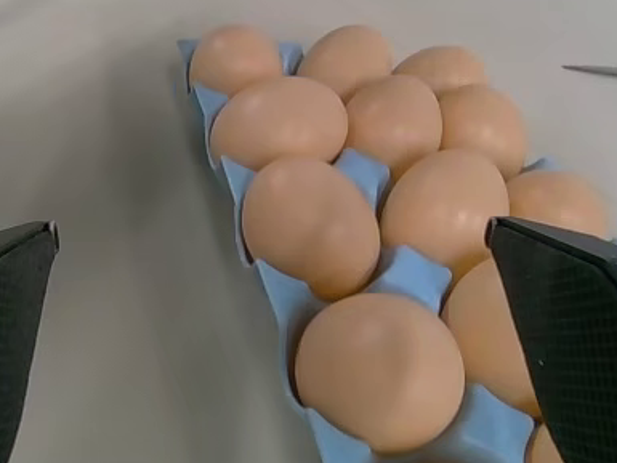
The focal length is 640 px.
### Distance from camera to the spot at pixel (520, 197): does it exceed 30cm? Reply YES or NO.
NO.

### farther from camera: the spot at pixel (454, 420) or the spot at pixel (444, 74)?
spot at pixel (444, 74)

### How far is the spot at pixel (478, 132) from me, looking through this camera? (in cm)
23.3

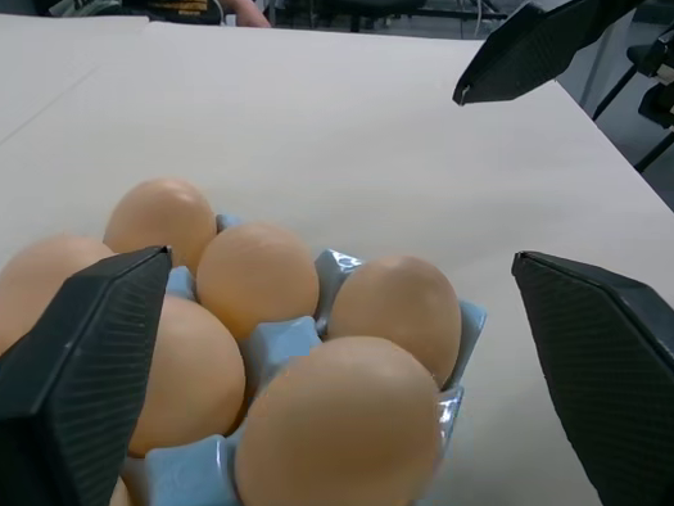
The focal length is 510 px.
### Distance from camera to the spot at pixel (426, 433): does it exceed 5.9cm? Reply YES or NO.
YES.

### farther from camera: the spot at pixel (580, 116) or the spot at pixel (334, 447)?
spot at pixel (580, 116)

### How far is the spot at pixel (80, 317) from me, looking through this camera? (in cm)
6.6

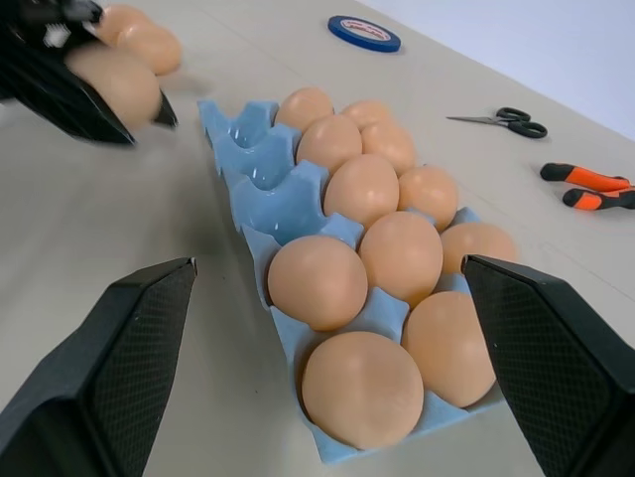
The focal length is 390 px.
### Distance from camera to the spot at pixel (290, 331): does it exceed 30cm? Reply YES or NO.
NO.

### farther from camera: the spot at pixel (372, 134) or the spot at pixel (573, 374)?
spot at pixel (372, 134)

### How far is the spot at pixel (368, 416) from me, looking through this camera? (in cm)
12.3

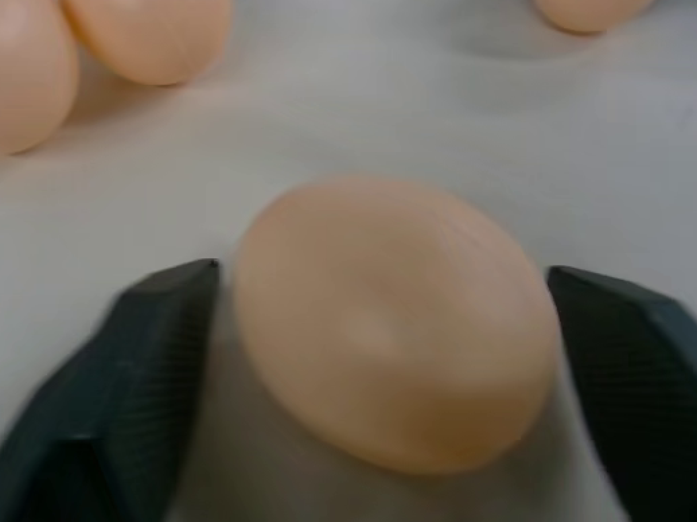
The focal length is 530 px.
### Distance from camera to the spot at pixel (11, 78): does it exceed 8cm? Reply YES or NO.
YES.

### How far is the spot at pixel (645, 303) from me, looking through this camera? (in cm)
7.6

